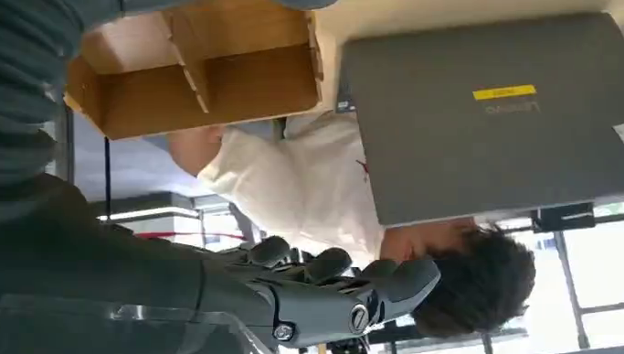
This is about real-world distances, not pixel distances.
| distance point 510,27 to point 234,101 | 383 mm |
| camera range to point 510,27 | 505 mm |
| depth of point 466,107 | 460 mm |
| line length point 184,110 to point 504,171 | 334 mm |
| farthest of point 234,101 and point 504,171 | point 504,171 |
